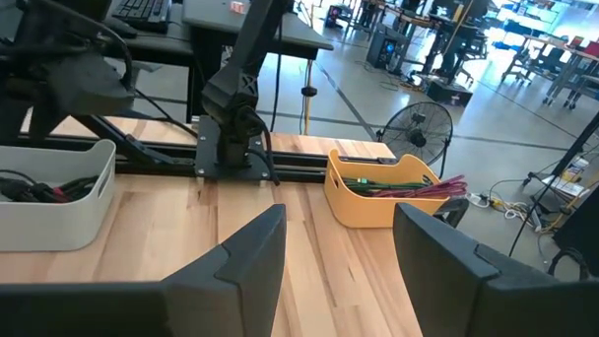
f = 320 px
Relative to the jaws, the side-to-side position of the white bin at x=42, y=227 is 304 mm to the left.
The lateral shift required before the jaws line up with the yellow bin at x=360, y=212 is 65 mm to the right.
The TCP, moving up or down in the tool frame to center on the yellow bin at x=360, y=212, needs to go 199 mm down.
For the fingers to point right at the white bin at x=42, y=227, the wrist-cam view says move down.
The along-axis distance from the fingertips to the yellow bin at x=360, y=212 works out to 351 mm.
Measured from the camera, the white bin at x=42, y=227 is 343 mm away.
